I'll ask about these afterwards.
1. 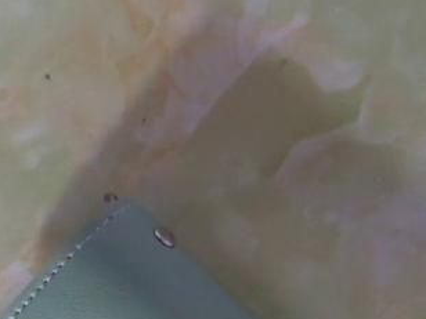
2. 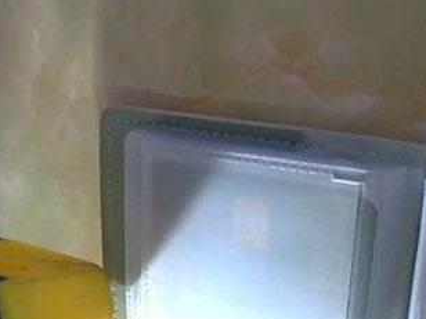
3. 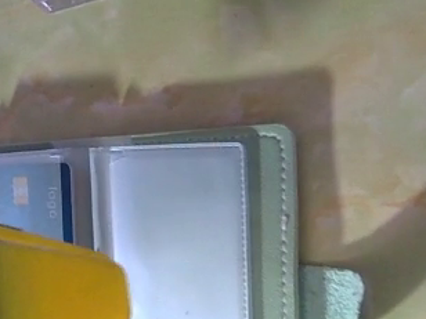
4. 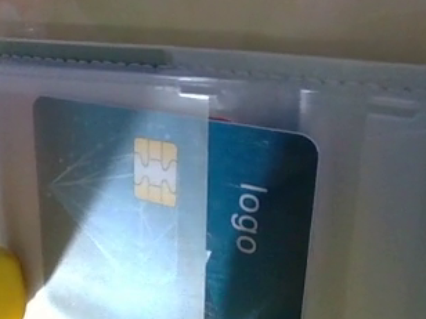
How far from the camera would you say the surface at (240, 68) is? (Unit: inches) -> The surface at (240, 68) sits 3.3 inches from the camera.
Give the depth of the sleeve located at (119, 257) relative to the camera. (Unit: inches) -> In camera coordinates, the sleeve located at (119, 257) has a depth of 3.9 inches.
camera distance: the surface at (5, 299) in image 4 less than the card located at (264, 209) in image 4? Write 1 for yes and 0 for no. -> 0
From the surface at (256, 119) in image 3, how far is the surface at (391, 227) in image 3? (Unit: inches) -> The direct distance between the surface at (256, 119) in image 3 and the surface at (391, 227) in image 3 works out to 2.0 inches.
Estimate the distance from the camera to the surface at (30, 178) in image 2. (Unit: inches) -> The surface at (30, 178) in image 2 sits 7.1 inches from the camera.
